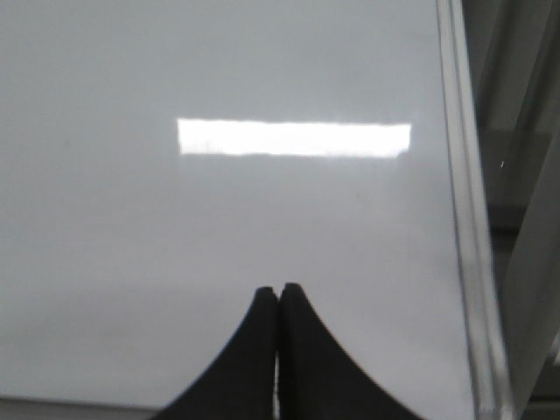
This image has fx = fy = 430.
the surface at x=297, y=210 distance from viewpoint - 25.9 cm
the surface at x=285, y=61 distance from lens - 29.6 cm
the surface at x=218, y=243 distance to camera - 24.8 cm
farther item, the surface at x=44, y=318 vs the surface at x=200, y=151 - the surface at x=200, y=151
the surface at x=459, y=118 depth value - 29.2 cm
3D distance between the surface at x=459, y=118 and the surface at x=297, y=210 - 13.1 cm
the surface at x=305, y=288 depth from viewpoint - 24.3 cm
